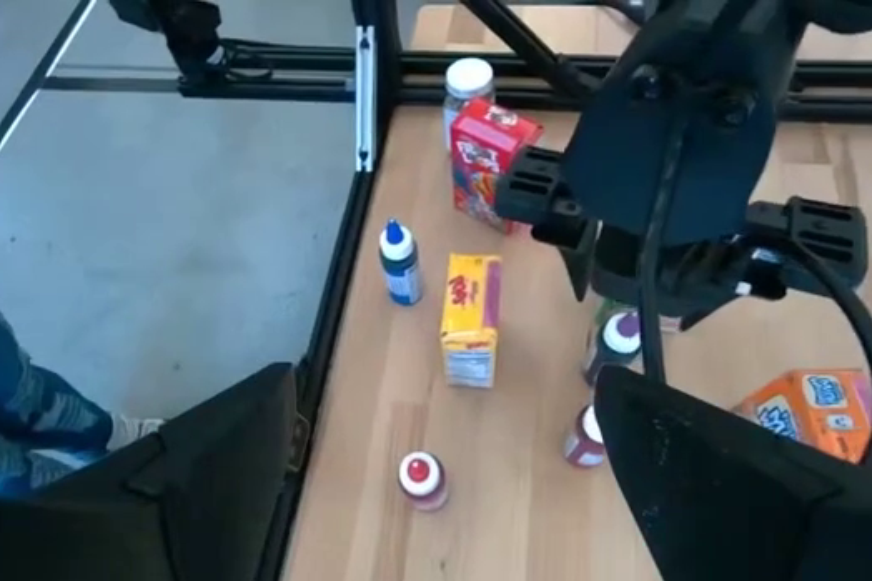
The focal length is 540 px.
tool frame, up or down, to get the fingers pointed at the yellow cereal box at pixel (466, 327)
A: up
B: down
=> B: down
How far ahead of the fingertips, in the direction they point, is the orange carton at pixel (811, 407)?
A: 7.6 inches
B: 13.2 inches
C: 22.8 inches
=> A: 7.6 inches
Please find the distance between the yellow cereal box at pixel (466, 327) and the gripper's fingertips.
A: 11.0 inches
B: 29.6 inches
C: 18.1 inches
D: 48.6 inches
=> A: 11.0 inches
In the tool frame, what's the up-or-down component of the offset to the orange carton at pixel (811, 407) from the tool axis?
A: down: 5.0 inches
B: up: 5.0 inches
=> A: down: 5.0 inches
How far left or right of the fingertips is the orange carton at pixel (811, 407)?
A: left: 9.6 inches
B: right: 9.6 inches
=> B: right: 9.6 inches
